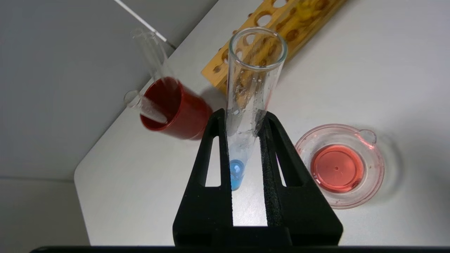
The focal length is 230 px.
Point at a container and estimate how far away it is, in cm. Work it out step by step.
Location: (374, 175)
Edge pixels: (327, 124), (373, 197)
Size in the image = √((373 − 327)² + (197 − 124)²) = 86 px
Physical size ≈ 9.2 cm
Depth = focal length × physical size / size in the image = 230 × 9.2 / 86 = 24.6 cm
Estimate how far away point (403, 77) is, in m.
0.26
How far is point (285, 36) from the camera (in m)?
0.34
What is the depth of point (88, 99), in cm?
44.7
